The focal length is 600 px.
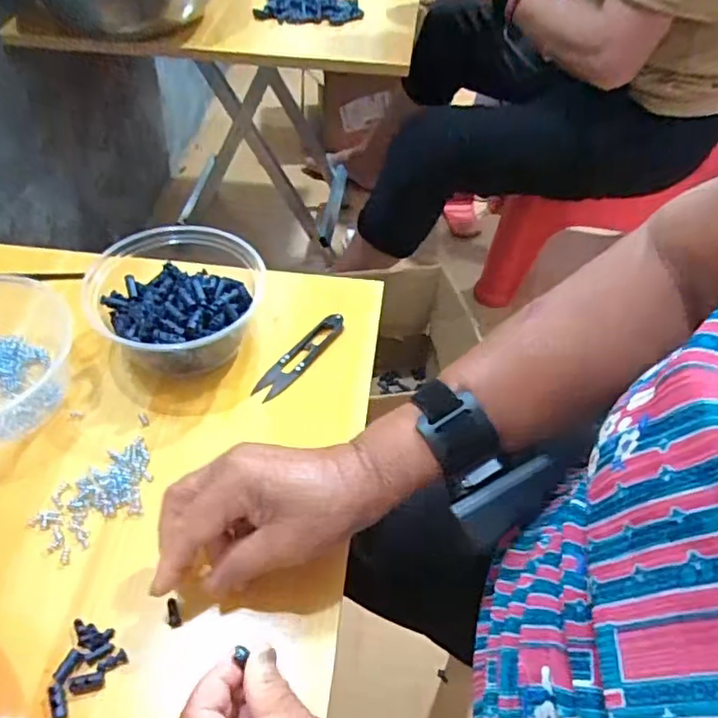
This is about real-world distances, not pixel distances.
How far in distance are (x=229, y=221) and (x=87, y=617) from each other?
4.234 feet

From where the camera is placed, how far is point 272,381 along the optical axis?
464 mm

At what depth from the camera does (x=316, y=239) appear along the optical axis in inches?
52.38

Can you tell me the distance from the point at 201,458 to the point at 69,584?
0.394 ft

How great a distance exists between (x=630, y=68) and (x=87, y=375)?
830mm

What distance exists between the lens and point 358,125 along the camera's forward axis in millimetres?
1598

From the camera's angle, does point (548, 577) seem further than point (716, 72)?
No

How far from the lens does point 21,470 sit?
0.401 metres

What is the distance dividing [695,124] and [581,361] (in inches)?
31.68

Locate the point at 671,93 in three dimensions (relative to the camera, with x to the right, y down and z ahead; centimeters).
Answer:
(43.8, -36.7, 92.9)

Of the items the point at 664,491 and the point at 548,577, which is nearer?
the point at 664,491

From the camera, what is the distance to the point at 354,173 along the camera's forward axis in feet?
5.121

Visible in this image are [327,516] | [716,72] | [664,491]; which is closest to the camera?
[664,491]

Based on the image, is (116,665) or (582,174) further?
(582,174)

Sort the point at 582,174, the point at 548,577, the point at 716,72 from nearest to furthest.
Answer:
the point at 548,577
the point at 716,72
the point at 582,174

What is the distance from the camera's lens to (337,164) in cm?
150.2

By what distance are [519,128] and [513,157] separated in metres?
0.045

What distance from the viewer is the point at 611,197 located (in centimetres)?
105.9

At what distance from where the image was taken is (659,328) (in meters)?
0.325

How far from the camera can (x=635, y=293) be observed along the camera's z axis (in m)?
0.328

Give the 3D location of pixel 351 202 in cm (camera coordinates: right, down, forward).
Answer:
(-2.3, -36.6, 149.7)

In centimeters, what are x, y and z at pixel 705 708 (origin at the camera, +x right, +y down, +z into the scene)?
(10.7, 10.9, 18.1)

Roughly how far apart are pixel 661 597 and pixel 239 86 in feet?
3.517
